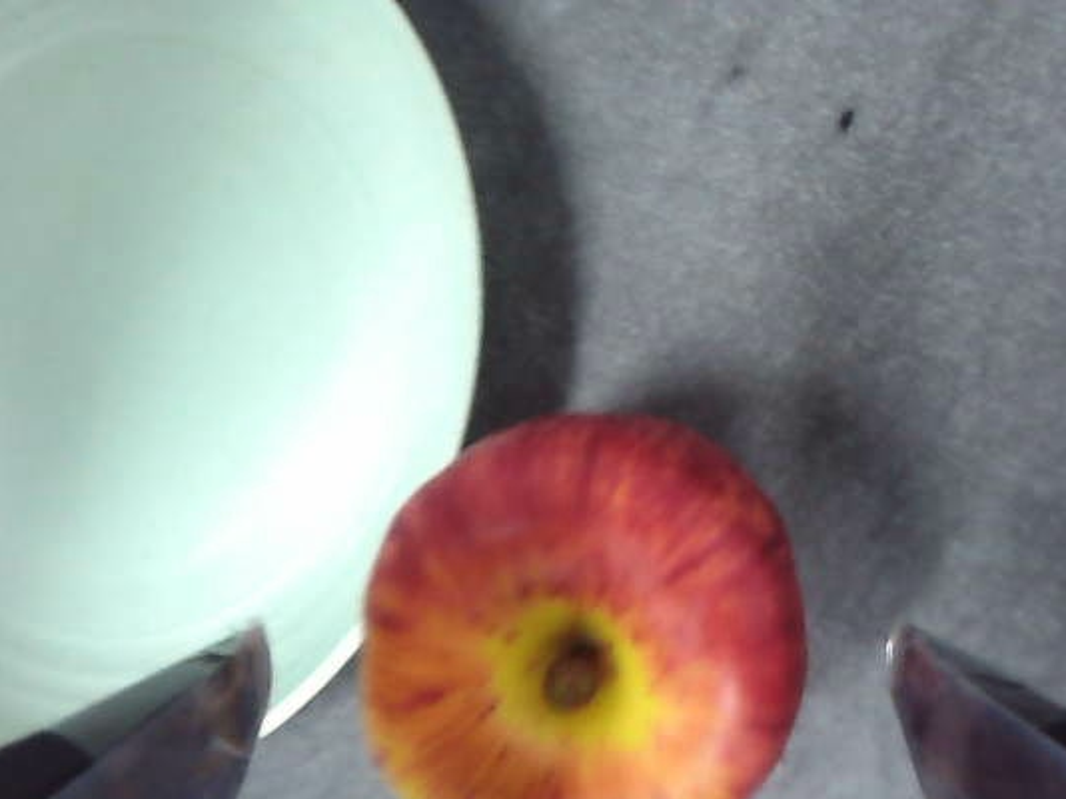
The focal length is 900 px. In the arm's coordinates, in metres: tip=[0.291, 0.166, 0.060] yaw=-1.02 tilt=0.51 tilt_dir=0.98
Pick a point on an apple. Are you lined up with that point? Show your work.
Apple: pixel (585, 644)
Spot straight below the gripper: (586, 650)
Gap right in the picture ≈ 0.002 m
Gap up in the picture ≈ 0.002 m
Picture right, in the arm's axes = (cos(yaw), sin(yaw)) = (cos(-1.02), sin(-1.02)) = (0.523, -0.852)
Picture up, in the arm's axes = (-sin(yaw), cos(yaw)) = (0.852, 0.523)
Move = gap right · picture right + gap up · picture up = 0.002 · (0.523, -0.852) + 0.002 · (0.852, 0.523) = (0.003, -0.001) m
Target = tip + move = (0.291, 0.166) + (0.003, -0.001) = (0.294, 0.165) m
Distance to move = √(0.003² + (-0.001)²) = 0.003 m
Lined up (within 0.02 m)? 0.003 < 0.02, so yes
